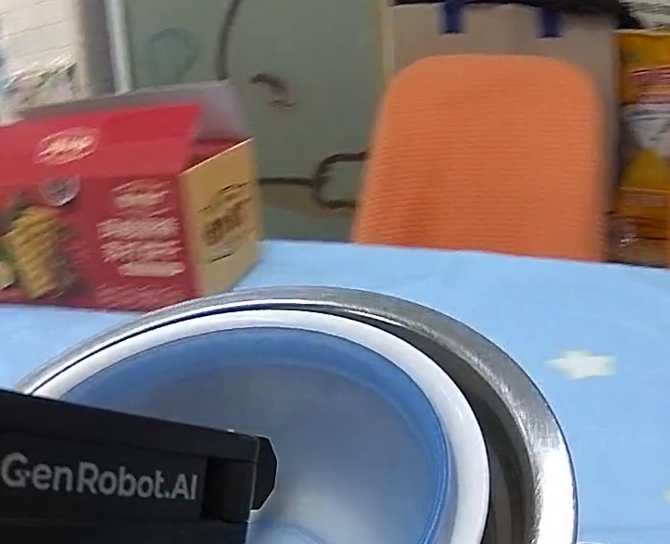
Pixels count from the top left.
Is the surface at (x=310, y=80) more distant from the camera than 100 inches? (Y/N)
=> N
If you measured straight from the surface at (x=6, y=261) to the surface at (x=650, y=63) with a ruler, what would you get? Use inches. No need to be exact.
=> 46
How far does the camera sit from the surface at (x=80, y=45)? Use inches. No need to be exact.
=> 70
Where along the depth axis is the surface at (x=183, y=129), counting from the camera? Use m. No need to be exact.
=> 0.48
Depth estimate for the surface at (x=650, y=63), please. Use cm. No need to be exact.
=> 119
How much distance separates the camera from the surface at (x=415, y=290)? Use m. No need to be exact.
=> 0.51
